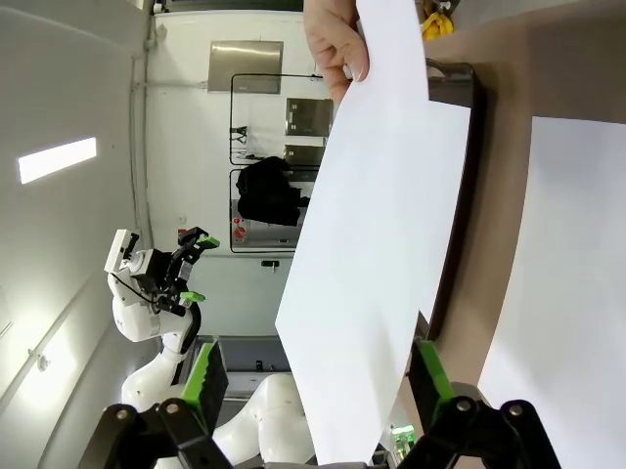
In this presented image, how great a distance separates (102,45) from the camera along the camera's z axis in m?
2.549

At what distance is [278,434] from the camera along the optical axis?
27.40 inches

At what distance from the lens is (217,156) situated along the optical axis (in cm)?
398.2

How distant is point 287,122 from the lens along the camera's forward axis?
390.5 centimetres

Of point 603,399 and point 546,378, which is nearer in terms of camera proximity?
point 603,399

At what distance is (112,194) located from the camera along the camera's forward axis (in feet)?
10.364

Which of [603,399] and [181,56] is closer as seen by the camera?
[603,399]

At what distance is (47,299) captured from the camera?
1984 mm

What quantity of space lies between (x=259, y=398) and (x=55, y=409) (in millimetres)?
2159

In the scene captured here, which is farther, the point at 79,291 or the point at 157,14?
the point at 157,14

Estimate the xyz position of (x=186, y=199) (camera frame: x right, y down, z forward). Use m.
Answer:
(-1.603, -0.556, 4.134)

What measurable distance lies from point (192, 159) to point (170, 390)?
3.657m

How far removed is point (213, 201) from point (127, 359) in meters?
2.119

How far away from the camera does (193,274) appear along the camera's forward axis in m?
4.628

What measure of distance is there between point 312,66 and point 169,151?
6.442ft

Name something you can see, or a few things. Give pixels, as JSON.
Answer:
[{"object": "sheet", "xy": [378, 243]}]

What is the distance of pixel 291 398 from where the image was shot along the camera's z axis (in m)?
0.771

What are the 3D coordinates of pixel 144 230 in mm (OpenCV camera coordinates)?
(-2142, -184, 4038)
